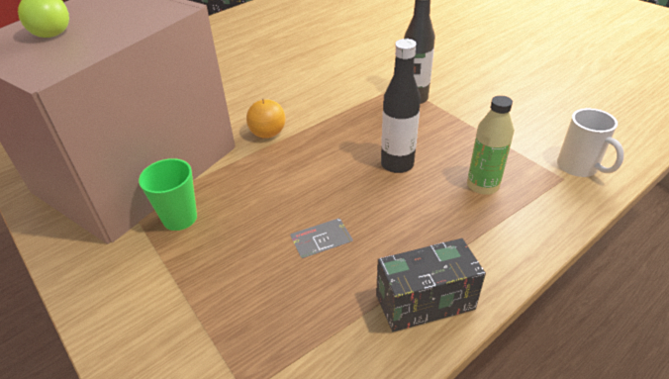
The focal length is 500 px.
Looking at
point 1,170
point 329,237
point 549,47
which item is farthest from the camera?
point 549,47

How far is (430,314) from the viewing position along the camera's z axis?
0.648 m

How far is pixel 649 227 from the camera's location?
201.9cm

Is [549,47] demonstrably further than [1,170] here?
Yes

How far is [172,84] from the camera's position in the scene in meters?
0.768

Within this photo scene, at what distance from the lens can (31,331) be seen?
1734mm

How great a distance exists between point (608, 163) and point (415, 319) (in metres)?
0.491

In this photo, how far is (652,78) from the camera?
3.559 ft

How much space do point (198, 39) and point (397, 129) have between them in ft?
1.151

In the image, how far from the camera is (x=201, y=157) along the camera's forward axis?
88.6 cm

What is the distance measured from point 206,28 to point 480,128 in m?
0.459

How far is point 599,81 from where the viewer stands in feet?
3.557

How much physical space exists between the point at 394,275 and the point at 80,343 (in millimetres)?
426

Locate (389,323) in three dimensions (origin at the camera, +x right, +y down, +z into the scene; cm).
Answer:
(7.2, 17.5, 65.5)

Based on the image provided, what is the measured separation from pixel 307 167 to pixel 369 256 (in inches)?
9.21

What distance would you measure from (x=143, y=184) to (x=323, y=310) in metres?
0.336

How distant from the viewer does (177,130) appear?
2.665ft

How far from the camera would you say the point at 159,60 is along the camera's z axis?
0.731m

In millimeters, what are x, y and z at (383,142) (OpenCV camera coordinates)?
(84, -82, 860)

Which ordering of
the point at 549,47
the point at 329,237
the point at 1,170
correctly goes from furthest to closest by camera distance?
the point at 549,47 → the point at 1,170 → the point at 329,237

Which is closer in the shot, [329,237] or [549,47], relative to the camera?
[329,237]

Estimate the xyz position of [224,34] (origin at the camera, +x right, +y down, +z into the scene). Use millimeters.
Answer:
(-299, -422, 1332)
